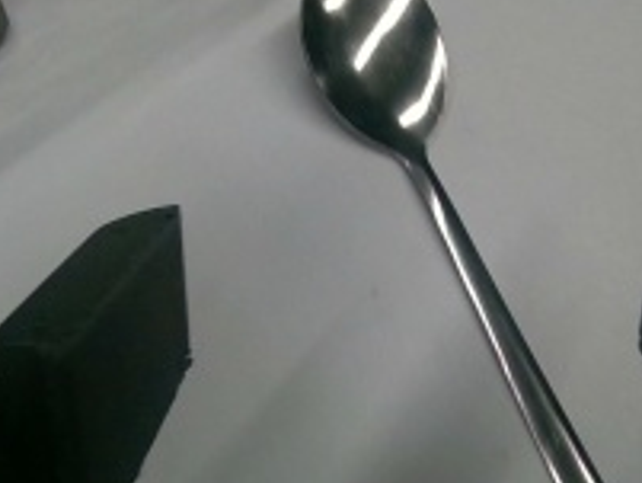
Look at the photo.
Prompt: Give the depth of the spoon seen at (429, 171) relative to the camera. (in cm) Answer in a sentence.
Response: In camera coordinates, the spoon seen at (429, 171) has a depth of 16.1 cm.

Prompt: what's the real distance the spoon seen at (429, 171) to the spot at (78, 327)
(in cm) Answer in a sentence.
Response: The actual distance between the spoon seen at (429, 171) and the spot at (78, 327) is close to 10.9 cm.

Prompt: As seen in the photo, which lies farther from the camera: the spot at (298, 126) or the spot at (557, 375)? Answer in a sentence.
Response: Given the spot at (298, 126) and the spot at (557, 375), the farther one from the lens is the spot at (298, 126).

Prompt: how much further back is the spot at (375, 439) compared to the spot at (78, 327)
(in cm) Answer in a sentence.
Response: The distance from the camera to the spot at (375, 439) exceeds that to the spot at (78, 327) by 6.2 cm.

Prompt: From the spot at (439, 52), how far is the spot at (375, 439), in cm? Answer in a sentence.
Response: The actual distance between the spot at (439, 52) and the spot at (375, 439) is close to 9.5 cm.

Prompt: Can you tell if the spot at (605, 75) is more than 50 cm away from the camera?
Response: No.

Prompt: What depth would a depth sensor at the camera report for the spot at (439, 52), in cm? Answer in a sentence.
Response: The spot at (439, 52) appears at a camera distance of 17.0 cm.

